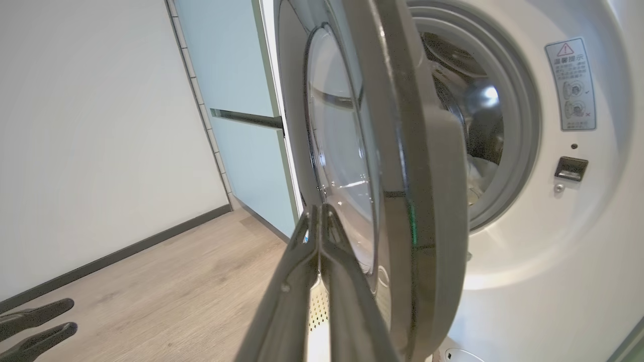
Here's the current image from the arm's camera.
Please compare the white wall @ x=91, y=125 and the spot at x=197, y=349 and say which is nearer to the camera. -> The spot at x=197, y=349.
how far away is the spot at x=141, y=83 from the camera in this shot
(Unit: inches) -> ~31.7 in.
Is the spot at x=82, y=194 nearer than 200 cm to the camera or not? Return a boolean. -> True
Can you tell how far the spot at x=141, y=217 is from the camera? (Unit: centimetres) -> ~97.5 cm.
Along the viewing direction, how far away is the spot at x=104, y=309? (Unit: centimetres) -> ~73.2 cm.
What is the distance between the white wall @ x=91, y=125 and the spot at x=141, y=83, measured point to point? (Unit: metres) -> ~0.216 m.
